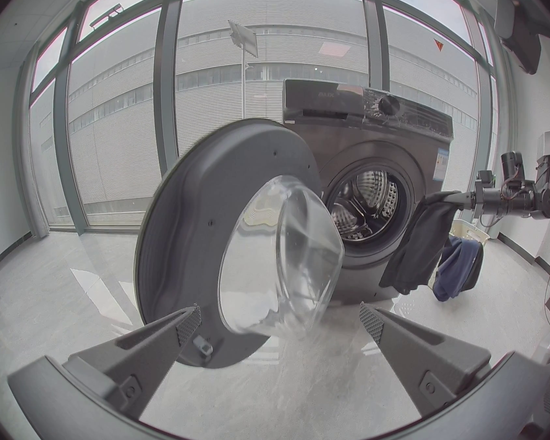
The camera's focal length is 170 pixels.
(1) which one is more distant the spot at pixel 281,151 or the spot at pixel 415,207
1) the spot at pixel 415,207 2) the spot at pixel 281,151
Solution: 1
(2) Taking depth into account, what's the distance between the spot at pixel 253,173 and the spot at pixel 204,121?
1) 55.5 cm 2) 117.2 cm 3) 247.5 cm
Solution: 2
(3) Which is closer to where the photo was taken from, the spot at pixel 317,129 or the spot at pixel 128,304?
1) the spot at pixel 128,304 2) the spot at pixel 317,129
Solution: 2
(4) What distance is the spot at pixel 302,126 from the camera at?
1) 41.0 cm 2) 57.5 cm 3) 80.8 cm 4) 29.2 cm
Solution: 1
